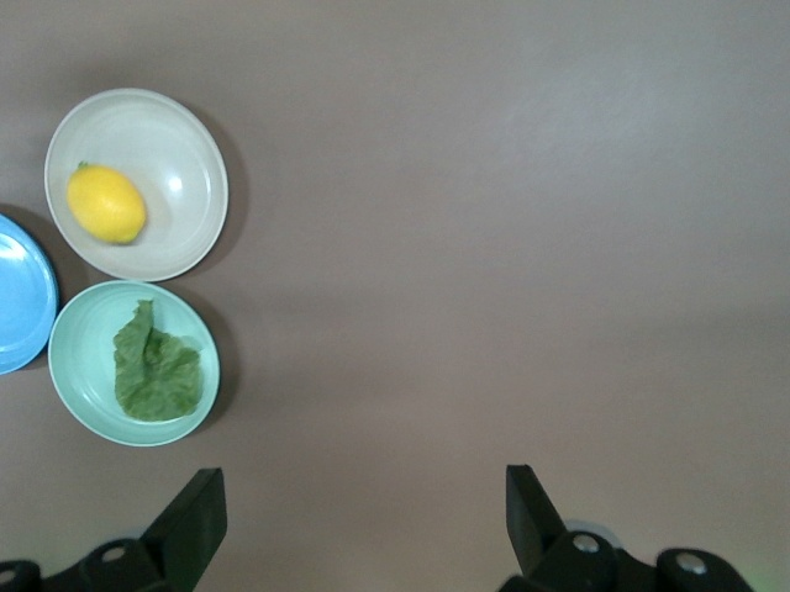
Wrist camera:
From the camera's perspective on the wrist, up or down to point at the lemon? up
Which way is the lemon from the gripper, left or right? left
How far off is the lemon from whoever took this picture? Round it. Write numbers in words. forty-eight centimetres
